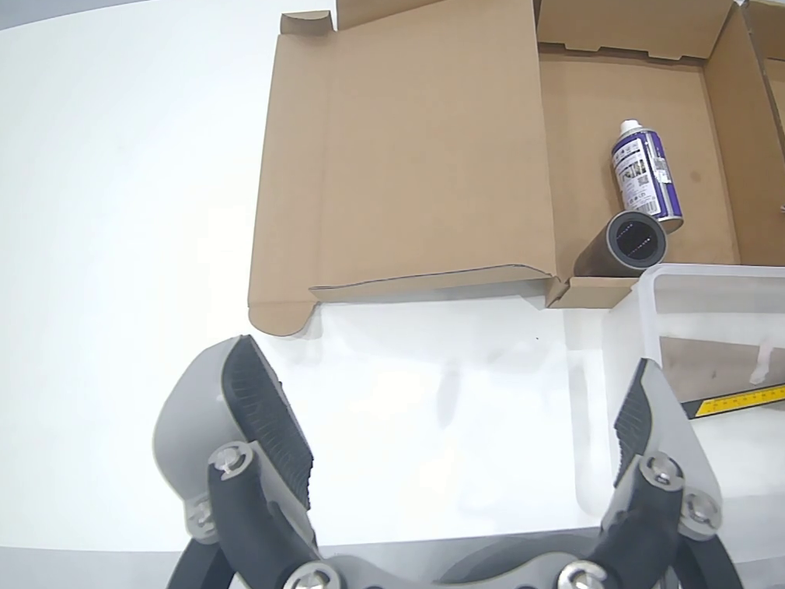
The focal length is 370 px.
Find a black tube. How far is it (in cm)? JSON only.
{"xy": [631, 243], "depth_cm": 30.6}
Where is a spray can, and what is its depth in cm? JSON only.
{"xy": [641, 170], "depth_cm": 33.1}
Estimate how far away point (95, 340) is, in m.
0.330
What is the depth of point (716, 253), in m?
0.362
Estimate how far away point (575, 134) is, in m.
0.384
